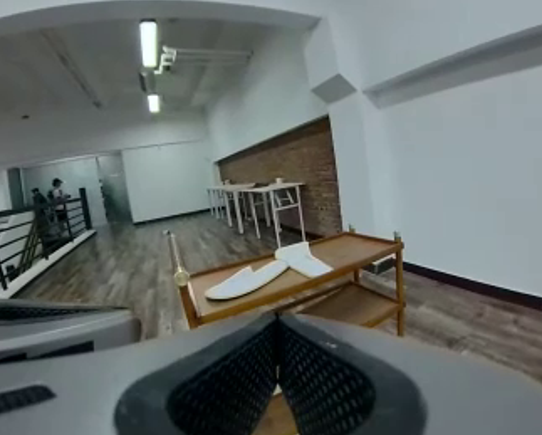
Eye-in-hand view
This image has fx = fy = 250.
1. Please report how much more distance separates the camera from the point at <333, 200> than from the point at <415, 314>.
1.29 m
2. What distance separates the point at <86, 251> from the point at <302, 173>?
4.26 m
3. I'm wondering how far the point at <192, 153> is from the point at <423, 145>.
5.55 m
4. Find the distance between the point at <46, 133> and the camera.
4.49 m
